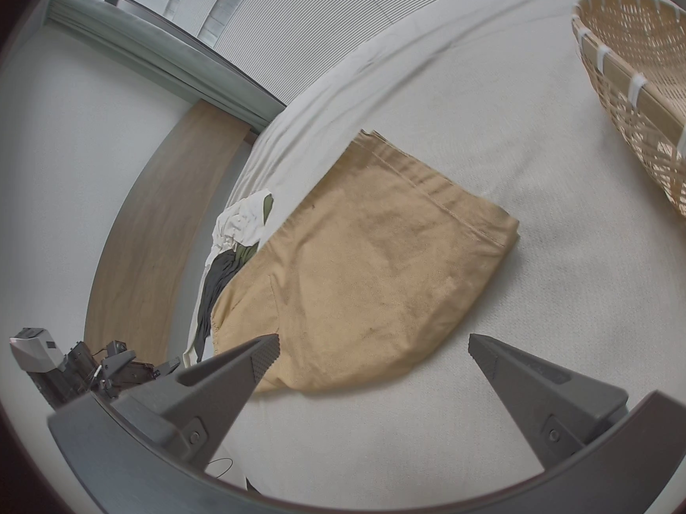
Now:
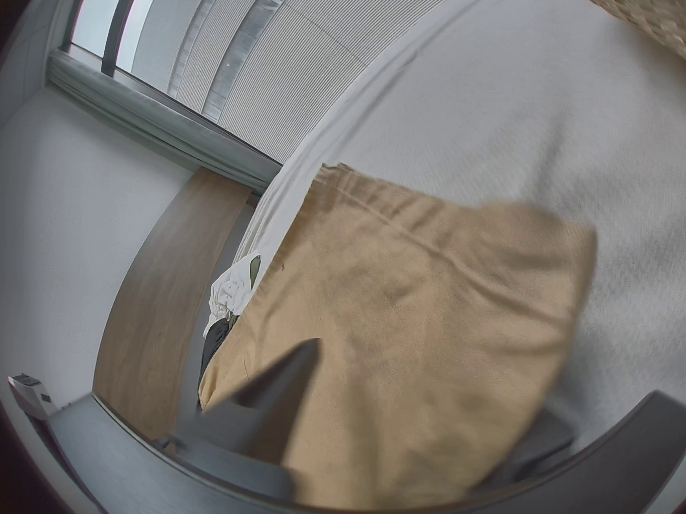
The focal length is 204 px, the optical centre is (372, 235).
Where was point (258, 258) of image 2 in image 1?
[270, 196]
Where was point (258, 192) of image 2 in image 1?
[256, 129]
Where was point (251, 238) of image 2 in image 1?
[255, 176]
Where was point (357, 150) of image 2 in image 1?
[386, 118]
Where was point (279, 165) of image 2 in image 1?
[281, 103]
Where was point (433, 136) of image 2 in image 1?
[454, 135]
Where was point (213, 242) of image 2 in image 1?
[210, 177]
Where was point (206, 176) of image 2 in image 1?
[205, 109]
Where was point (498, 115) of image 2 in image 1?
[498, 138]
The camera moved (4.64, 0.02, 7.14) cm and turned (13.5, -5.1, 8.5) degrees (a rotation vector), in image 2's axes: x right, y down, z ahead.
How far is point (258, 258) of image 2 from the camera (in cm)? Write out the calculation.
In image 1: (270, 196)
Lens distortion: too large to triangulate
Depth by eye ~ 42.3 cm
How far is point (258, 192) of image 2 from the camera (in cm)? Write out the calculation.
In image 1: (256, 129)
Lens distortion: too large to triangulate
Depth by eye ~ 124.0 cm
